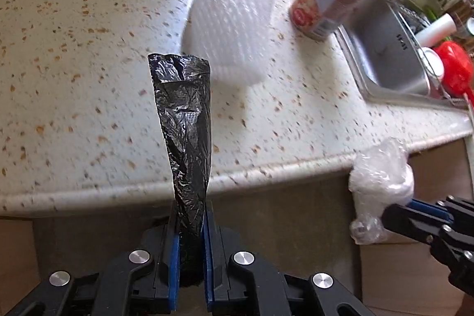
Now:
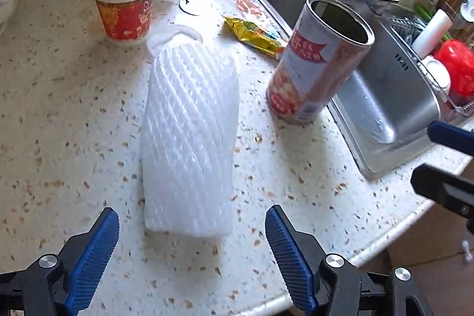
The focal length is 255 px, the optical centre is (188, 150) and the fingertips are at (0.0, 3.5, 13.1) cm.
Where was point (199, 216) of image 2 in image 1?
[246, 51]
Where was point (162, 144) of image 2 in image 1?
out of view
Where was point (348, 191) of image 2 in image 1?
[349, 100]
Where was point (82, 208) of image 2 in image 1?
[125, 51]
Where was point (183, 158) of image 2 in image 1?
[238, 7]
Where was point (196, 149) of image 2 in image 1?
[248, 4]
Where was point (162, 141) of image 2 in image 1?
out of view
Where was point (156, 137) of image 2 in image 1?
out of view
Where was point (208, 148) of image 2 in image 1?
[257, 6]
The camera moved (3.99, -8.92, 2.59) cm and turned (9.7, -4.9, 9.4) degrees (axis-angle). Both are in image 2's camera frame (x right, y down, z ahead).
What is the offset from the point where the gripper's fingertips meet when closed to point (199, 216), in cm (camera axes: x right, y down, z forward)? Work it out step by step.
Same point in image 1: (246, 51)
Lens distortion: too large to triangulate
Depth ≈ 15.1 cm
Right of the camera = (x − centre x) × depth / focal length = (199 − 188) × 15.1 / 255 = 0.7 cm
Down from the camera = (y − centre y) × depth / focal length = (216 − 150) × 15.1 / 255 = 3.9 cm
From the fingertips = (right, down, depth) − fingertips = (0.7, 3.9, 15.1) − (0.0, 3.5, 13.1) = (0.7, 0.4, 2.0) cm
Is that point where the fingertips would close? no
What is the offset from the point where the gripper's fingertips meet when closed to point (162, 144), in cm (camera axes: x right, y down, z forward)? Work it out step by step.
Same point in image 1: out of view, so can't triangulate
Depth ≈ 16.2 cm
Right of the camera = (x − centre x) × depth / focal length = (162 − 188) × 16.2 / 255 = -1.7 cm
Down from the camera = (y − centre y) × depth / focal length = (144 − 150) × 16.2 / 255 = -0.4 cm
From the fingertips = (right, down, depth) − fingertips = (-1.7, -0.4, 16.2) − (0.0, 3.5, 13.1) = (-1.7, -3.9, 3.1) cm
Is that point where the fingertips would close? no
